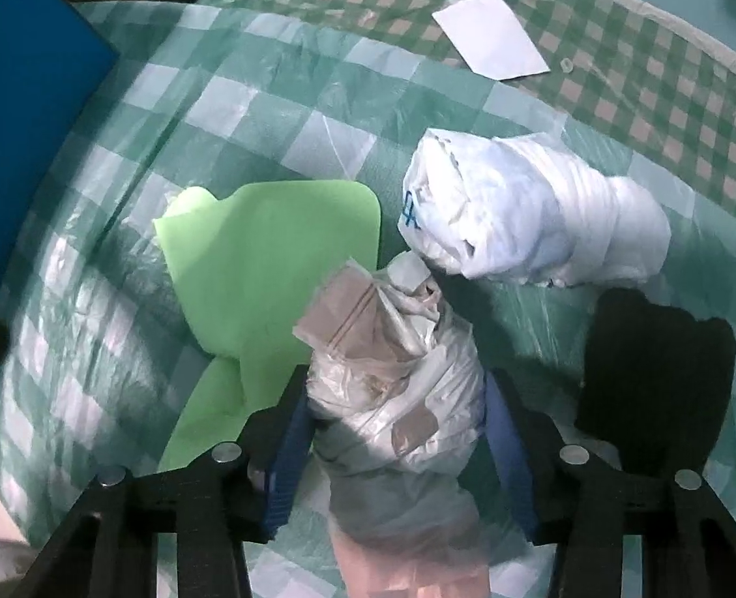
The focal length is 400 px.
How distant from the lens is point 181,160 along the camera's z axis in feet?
0.567

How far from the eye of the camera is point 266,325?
13.8 cm

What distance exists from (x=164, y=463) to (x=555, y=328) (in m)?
0.168

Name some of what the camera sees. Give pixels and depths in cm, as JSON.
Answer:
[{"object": "black cloth", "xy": [658, 370], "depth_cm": 8.8}, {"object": "light green cloth", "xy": [274, 259], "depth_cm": 15.0}, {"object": "green checked tablecloth", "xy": [261, 128], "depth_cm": 16.6}]

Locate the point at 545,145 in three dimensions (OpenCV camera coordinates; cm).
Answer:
(5.4, -4.7, 10.9)

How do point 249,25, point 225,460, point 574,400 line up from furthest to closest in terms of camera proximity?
point 249,25 > point 574,400 > point 225,460

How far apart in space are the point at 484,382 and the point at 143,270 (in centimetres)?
15.6

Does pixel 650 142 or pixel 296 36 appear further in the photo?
pixel 650 142

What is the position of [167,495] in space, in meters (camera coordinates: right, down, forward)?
(-0.043, 0.042, 0.071)

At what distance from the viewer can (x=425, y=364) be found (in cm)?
10.5

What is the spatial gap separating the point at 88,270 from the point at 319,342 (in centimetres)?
15.7

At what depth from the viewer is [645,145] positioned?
44.0 cm

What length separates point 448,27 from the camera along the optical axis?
503mm

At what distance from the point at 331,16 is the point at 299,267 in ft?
2.020

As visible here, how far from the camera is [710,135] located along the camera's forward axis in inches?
16.21

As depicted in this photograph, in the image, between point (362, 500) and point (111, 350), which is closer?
point (362, 500)

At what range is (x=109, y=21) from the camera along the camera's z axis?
20.9 cm

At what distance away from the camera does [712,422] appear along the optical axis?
82 millimetres
